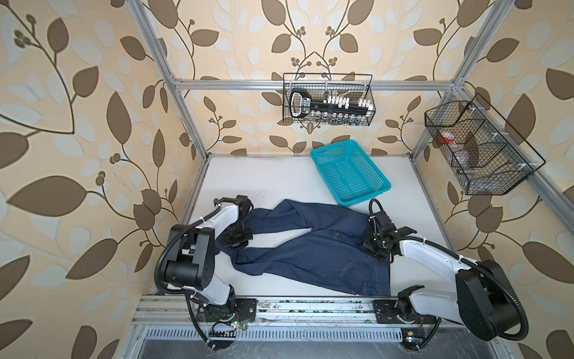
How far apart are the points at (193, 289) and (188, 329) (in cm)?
38.8
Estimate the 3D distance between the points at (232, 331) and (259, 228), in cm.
37.8
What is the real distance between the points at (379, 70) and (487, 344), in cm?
103.3
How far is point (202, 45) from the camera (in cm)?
83.8
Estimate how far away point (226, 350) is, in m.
0.688
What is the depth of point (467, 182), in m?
0.647
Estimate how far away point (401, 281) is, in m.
0.811
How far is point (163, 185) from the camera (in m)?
0.873
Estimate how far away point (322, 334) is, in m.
0.719
